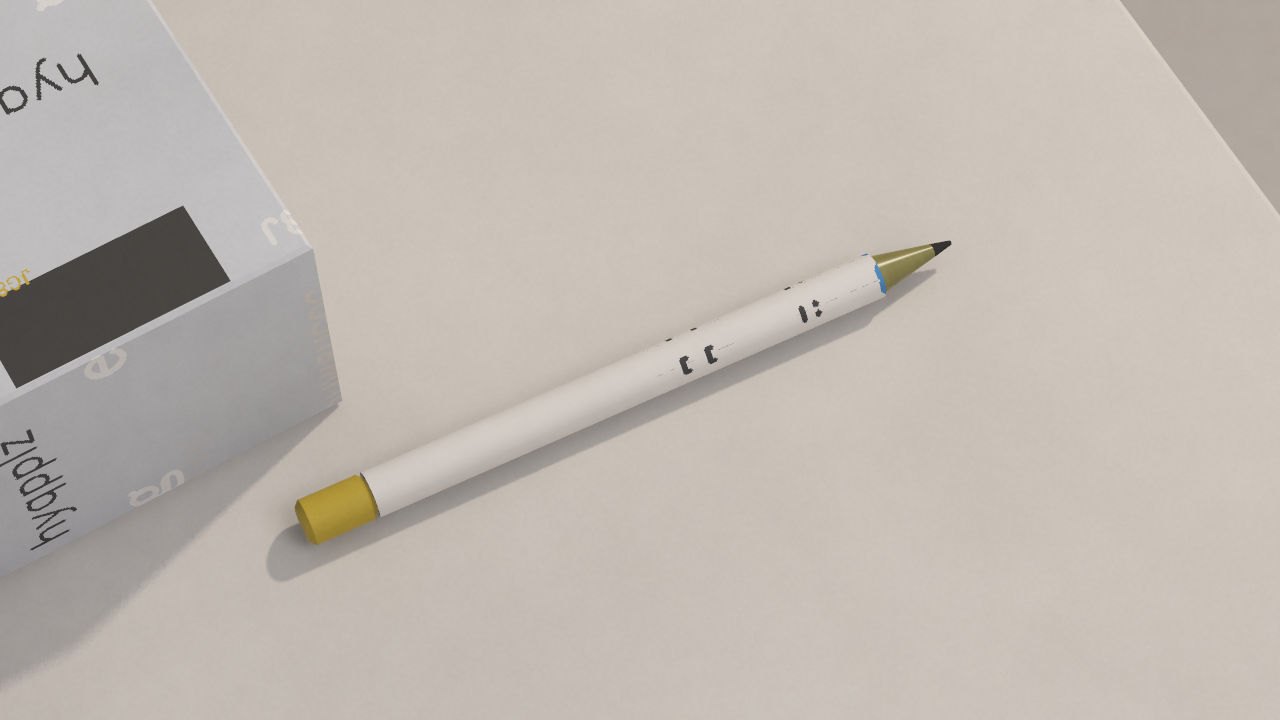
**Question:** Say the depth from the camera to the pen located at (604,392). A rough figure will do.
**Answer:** roughly 20 inches

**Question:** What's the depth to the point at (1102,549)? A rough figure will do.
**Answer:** roughly 20 inches

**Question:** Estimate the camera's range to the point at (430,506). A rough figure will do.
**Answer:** roughly 20 inches

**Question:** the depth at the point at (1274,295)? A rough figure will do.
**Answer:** roughly 21 inches

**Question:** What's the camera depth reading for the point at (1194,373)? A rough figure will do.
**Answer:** roughly 21 inches

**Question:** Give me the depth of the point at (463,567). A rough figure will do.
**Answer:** roughly 20 inches

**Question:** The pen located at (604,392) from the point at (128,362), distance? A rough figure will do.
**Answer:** roughly 3 inches

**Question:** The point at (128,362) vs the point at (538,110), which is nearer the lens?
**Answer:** the point at (128,362)

